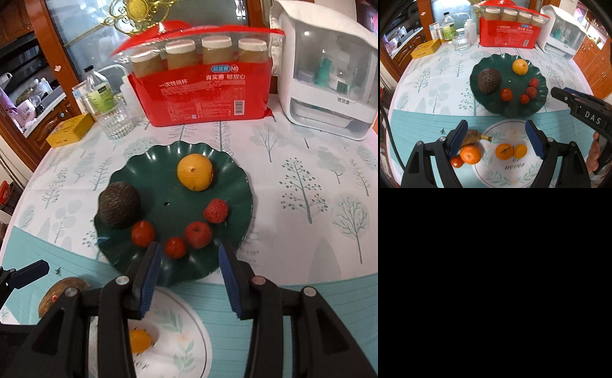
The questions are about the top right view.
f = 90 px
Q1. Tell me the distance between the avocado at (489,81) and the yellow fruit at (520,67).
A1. 11.6 cm

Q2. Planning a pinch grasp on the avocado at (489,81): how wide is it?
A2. 6.5 cm

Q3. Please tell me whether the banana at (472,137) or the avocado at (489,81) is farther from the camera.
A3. the avocado

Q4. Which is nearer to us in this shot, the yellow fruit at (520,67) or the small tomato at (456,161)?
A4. the small tomato

